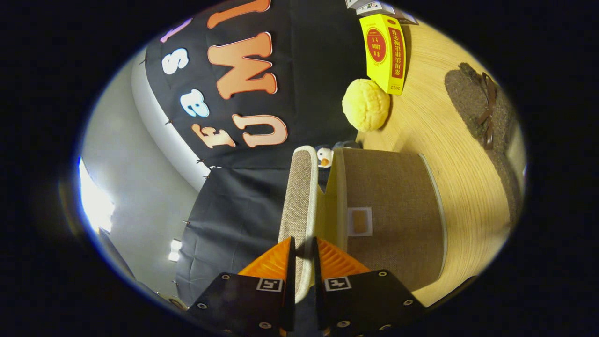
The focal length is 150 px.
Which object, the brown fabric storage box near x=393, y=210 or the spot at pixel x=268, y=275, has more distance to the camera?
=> The brown fabric storage box near x=393, y=210.
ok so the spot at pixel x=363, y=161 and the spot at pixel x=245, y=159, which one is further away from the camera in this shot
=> The spot at pixel x=245, y=159.
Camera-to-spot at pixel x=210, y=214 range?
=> 105.4 cm.
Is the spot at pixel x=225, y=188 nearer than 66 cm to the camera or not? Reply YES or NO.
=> NO.
